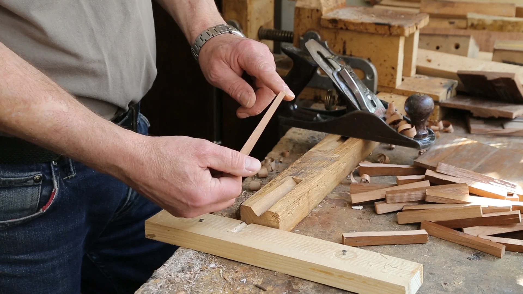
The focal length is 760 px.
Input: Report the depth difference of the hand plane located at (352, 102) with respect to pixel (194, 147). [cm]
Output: around 30.1 cm
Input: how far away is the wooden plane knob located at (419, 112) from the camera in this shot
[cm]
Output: around 114.9 cm
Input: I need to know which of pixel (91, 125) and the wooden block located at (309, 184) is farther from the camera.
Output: the wooden block located at (309, 184)
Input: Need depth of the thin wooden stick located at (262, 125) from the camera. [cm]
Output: around 95.5 cm
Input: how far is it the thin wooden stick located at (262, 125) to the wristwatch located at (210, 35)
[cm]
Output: around 19.8 cm
